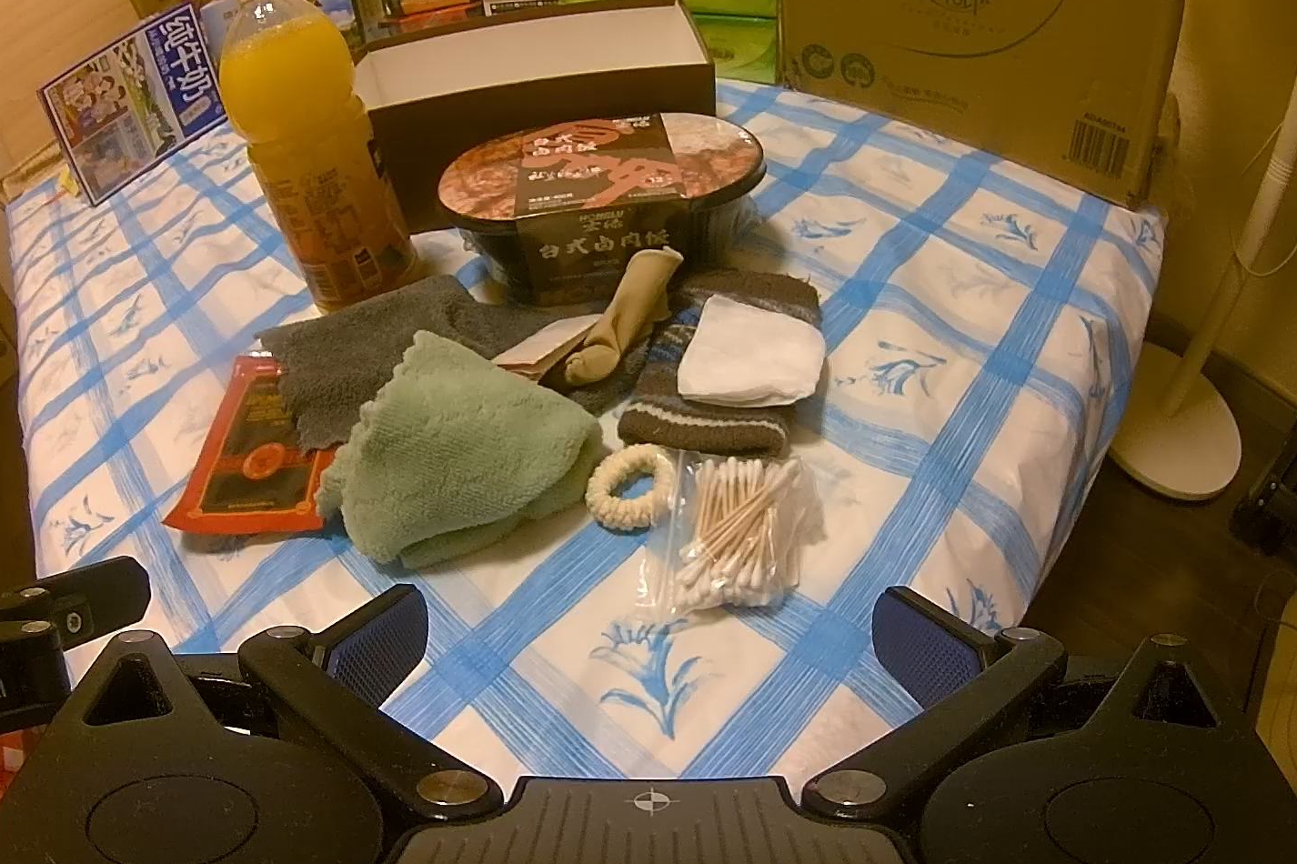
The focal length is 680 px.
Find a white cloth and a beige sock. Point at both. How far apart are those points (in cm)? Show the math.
White cloth: pixel (745, 355), depth ≈ 37.3 cm
Beige sock: pixel (639, 301), depth ≈ 38.2 cm
Difference across the image ≈ 6.6 cm
Depth difference = 38.2 - 37.3 = 0.9 cm
Distance = √(difference across the image² + depth difference²) = √(6.6² + 0.9²) = 6.7 cm
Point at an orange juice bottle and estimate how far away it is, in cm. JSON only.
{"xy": [286, 72], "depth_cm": 32.4}
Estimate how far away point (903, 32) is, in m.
0.55
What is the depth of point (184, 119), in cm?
81.4
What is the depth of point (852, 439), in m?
0.36
